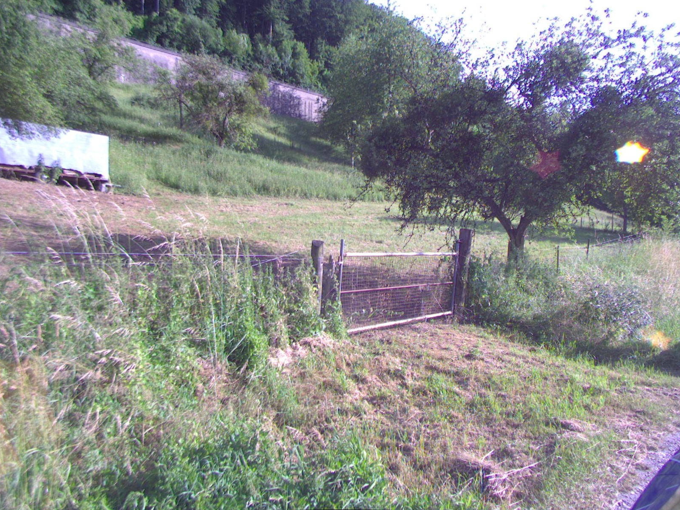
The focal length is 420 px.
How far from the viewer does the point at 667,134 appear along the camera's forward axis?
8418mm

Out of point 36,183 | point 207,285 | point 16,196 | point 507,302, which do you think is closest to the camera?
point 207,285

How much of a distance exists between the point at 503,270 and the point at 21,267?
9.31 m

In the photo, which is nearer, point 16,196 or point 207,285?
point 207,285

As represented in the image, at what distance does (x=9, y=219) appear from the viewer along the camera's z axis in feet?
36.9

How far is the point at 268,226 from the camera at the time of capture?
18294mm

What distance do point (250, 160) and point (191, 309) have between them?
2813 centimetres

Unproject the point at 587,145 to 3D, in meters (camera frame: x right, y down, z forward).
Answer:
(4.98, -2.11, 8.39)

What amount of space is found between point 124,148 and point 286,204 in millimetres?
11019

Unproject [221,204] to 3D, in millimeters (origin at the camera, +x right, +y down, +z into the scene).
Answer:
(-6148, -2548, 22027)

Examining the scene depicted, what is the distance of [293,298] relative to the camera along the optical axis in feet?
17.2

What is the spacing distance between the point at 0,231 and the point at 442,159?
35.4ft

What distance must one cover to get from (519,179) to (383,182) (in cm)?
438

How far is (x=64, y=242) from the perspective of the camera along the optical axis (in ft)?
33.4

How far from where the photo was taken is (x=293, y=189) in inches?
1148

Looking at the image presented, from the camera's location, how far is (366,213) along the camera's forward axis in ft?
85.9

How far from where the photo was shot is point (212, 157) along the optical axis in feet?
94.3

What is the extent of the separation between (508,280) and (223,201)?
17587 mm

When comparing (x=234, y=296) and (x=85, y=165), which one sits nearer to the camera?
(x=234, y=296)

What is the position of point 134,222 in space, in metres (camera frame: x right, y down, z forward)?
(-6.81, -1.05, 14.10)

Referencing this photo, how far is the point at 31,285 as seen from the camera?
662 centimetres

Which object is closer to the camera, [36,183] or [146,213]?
[146,213]

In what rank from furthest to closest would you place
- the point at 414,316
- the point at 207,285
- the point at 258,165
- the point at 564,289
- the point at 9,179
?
the point at 258,165 > the point at 9,179 > the point at 564,289 > the point at 414,316 > the point at 207,285
